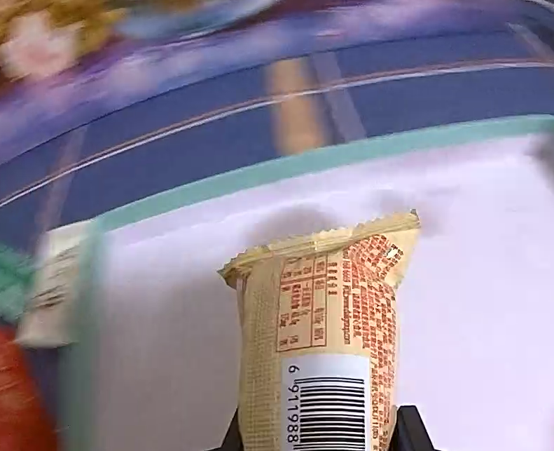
Of the two, the spot at pixel (x=108, y=116) and the spot at pixel (x=423, y=269), the farther is the spot at pixel (x=108, y=116).
The z-distance from the camera to the spot at pixel (x=325, y=268) is 105 mm.
Relative to the camera, the spot at pixel (x=99, y=139) sits at a depth of 362 mm.
Between the spot at pixel (x=518, y=128) and the spot at pixel (x=540, y=274), the one that comes first in depth is the spot at pixel (x=540, y=274).
The camera depth at the spot at pixel (x=44, y=270) is 255 mm.
The 3D distance between the spot at pixel (x=325, y=268) and the spot at pixel (x=108, y=116) comes to 350 mm.
